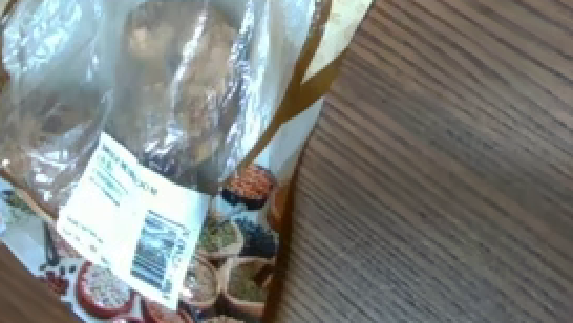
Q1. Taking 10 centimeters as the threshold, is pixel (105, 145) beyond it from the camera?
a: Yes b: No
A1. a: Yes

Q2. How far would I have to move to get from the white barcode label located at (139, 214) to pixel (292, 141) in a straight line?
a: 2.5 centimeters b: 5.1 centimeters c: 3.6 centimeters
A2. b: 5.1 centimeters

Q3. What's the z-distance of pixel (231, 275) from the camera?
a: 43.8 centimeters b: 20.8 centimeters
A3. b: 20.8 centimeters

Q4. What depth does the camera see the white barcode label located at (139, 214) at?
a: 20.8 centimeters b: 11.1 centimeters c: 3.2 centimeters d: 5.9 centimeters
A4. a: 20.8 centimeters

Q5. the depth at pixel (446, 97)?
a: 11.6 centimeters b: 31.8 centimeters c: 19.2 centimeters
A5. c: 19.2 centimeters

